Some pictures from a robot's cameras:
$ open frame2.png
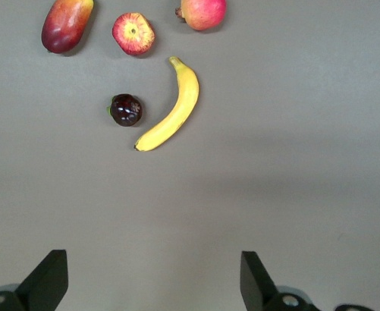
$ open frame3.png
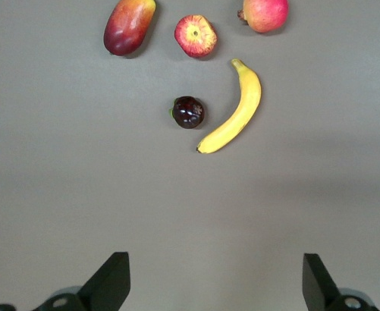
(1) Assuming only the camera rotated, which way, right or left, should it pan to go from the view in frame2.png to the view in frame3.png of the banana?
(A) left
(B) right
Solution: (A)
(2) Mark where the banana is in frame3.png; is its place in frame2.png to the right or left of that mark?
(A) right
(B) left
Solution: (B)
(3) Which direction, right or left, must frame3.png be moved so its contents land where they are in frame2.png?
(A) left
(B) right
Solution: (A)
